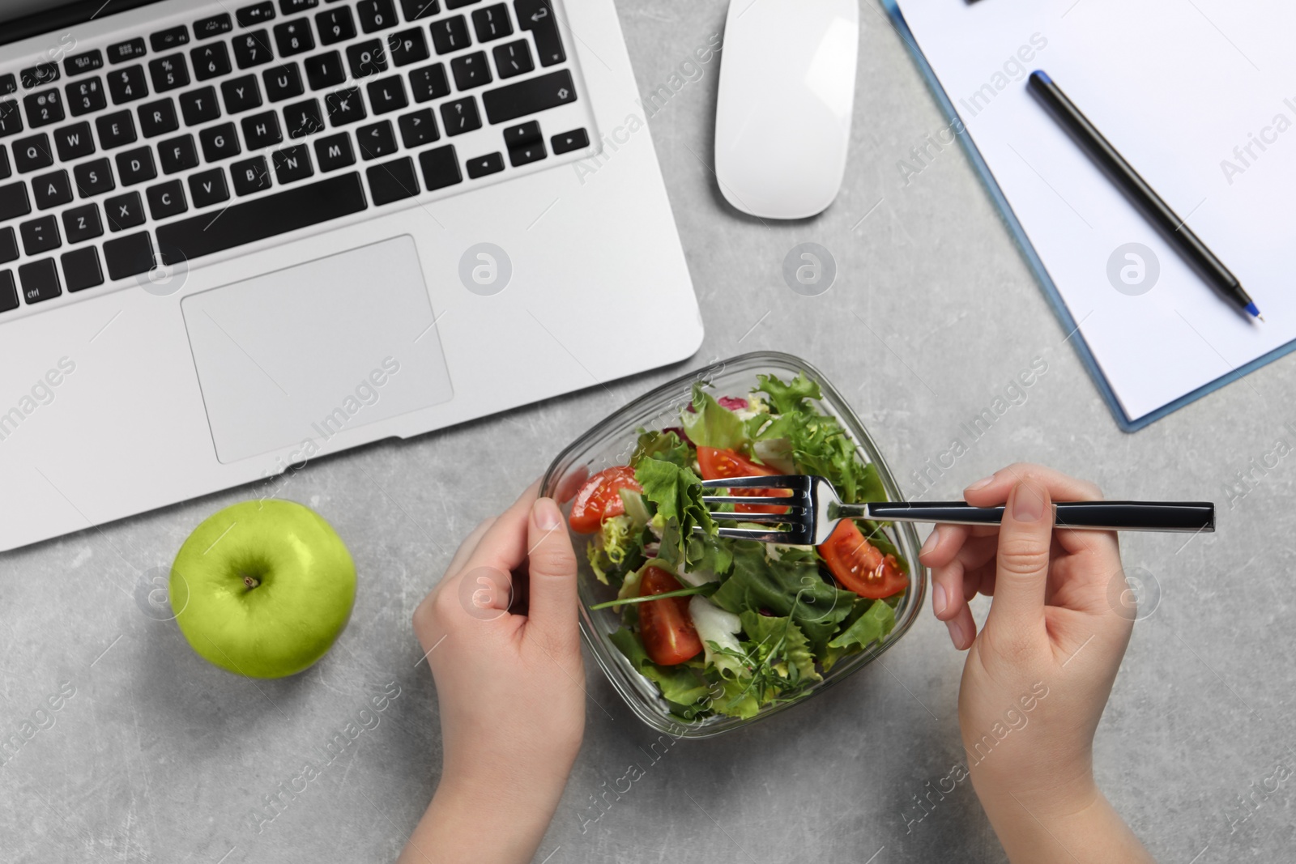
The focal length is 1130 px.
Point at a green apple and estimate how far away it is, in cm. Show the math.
Location: (263, 589)
Opposite edges: (174, 611), (354, 563)
Apparent size = √((354 - 174)² + (611 - 563)²) = 186 px
Physical size ≈ 7.8 cm
Distance = focal length × physical size / apparent size = 1130 × 7.8 / 186 = 47.4 cm
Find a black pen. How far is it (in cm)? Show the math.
Location: (1138, 190)
Opposite edges: (1032, 74), (1263, 320)
Apparent size = √((1263 - 1032)² + (320 - 74)²) = 337 px
Physical size ≈ 14.9 cm
Distance = focal length × physical size / apparent size = 1130 × 14.9 / 337 = 50.0 cm
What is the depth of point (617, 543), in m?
0.445
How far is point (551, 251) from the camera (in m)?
0.484
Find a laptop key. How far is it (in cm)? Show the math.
Location: (266, 215)
Opposite edges: (159, 244), (380, 166)
Apparent size = √((380 - 159)² + (244 - 166)²) = 234 px
Physical size ≈ 9.9 cm
Distance = focal length × physical size / apparent size = 1130 × 9.9 / 234 = 47.8 cm
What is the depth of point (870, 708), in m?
0.505
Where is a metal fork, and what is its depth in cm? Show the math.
Location: (831, 509)
Opposite edges: (703, 498), (1212, 517)
Apparent size = √((1212 - 703)² + (517 - 498)²) = 509 px
Physical size ≈ 19.0 cm
Distance = focal length × physical size / apparent size = 1130 × 19.0 / 509 = 42.2 cm
